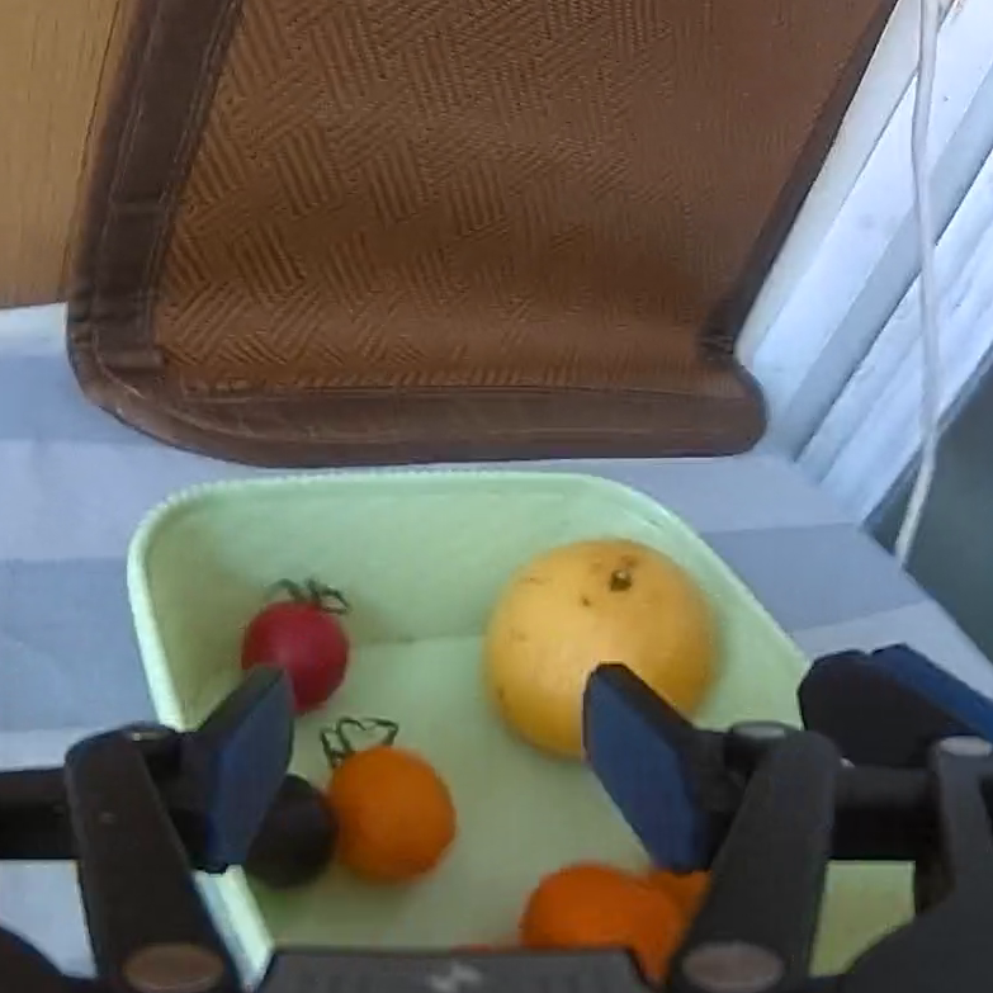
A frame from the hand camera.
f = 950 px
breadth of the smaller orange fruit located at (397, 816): 26 mm.
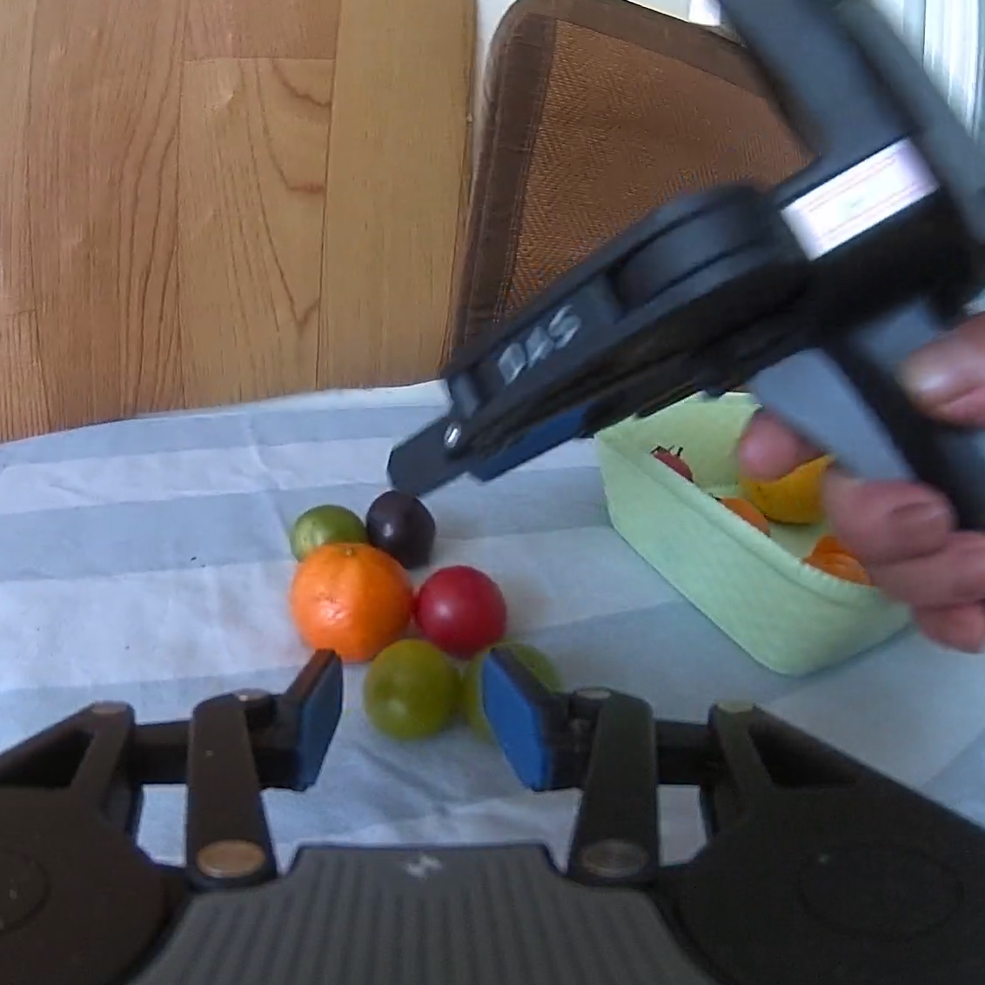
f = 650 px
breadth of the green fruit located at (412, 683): 26 mm.
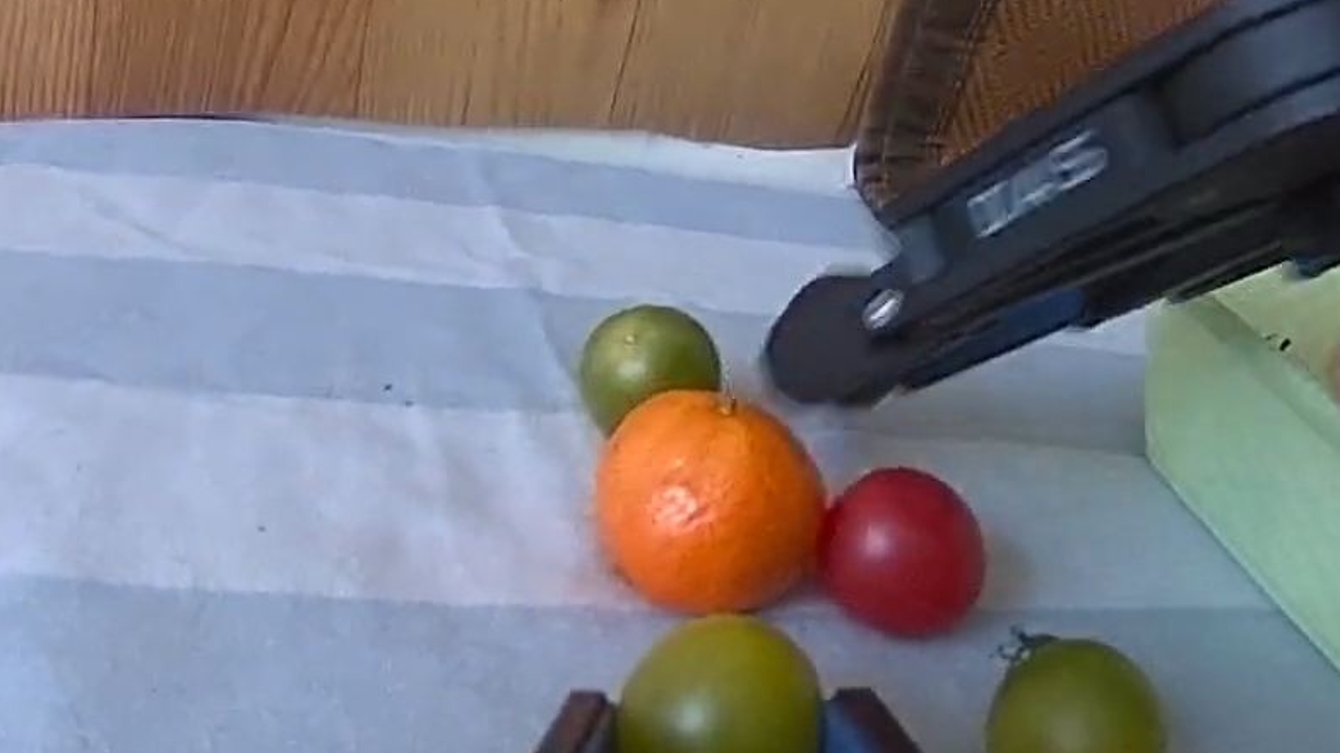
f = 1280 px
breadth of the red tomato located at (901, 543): 30 mm.
